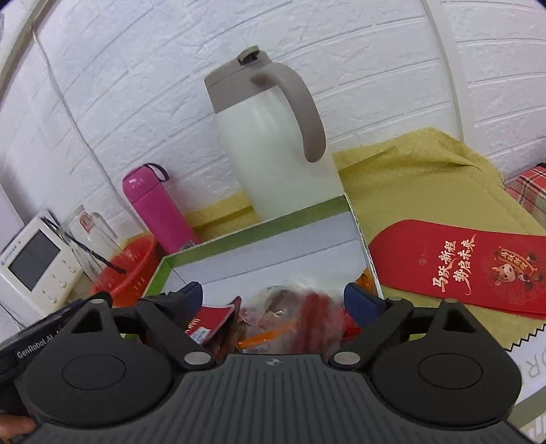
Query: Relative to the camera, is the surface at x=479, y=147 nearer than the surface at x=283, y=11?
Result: no
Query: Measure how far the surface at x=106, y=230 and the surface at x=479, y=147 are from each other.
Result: 28.6 in
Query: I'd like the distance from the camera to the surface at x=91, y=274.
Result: 15.8 in
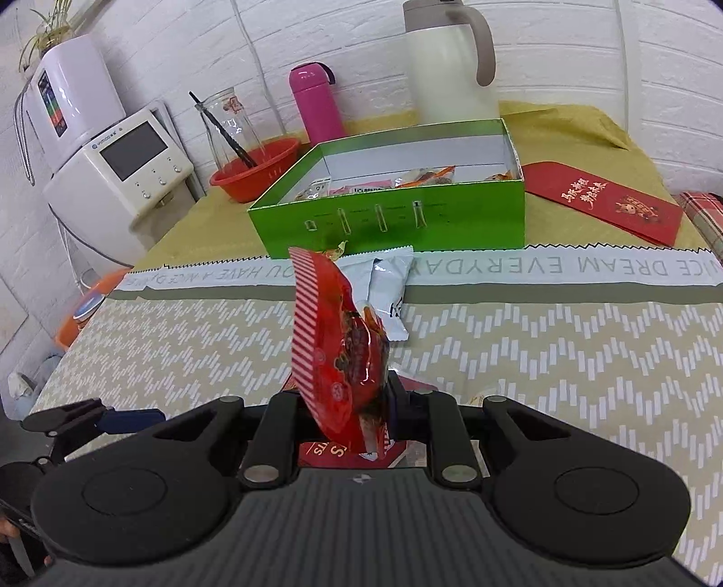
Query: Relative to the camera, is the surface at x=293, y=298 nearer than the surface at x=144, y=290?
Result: yes
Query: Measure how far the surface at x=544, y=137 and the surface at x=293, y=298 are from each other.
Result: 18.4 in
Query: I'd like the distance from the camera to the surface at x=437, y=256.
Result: 11.8 in
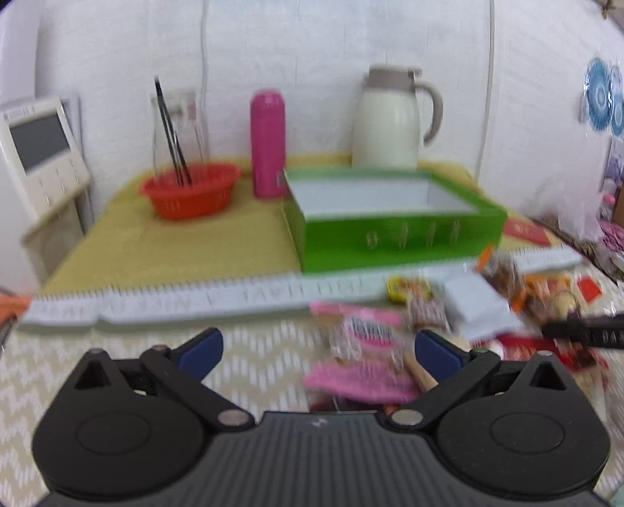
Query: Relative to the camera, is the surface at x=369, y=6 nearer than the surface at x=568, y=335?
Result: no
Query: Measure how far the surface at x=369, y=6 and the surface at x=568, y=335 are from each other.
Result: 25.3 in
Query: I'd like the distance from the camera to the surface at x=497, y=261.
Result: 10.8 in
